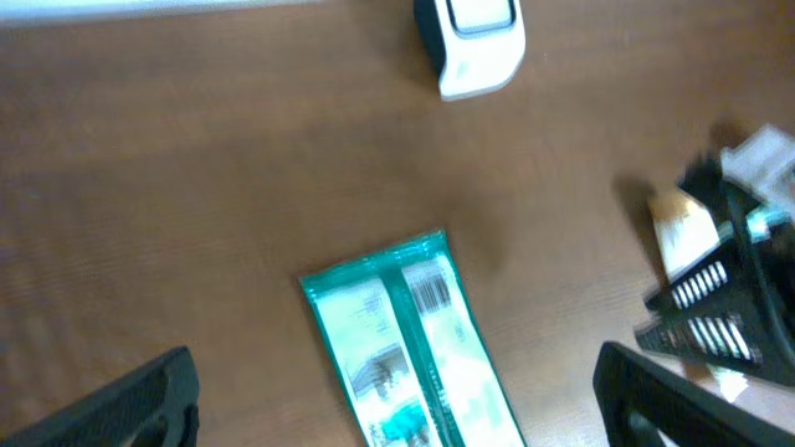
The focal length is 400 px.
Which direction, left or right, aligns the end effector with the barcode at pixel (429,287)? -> Right
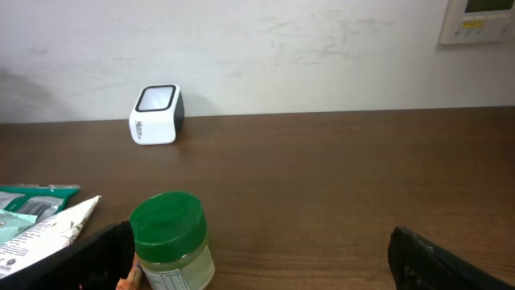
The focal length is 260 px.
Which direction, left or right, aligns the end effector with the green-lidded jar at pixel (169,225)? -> Left
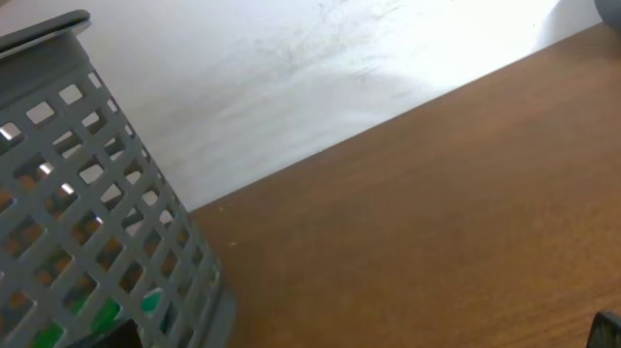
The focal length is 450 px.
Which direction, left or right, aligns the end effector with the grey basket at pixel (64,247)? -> Left
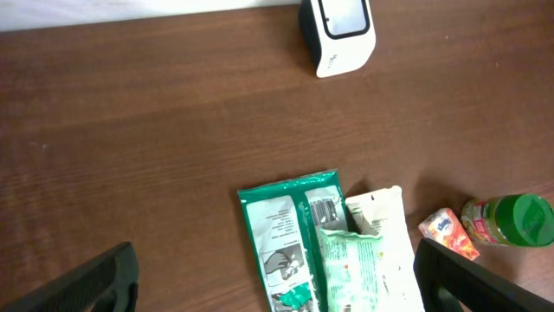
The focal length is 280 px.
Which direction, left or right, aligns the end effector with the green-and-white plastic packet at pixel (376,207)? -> Right
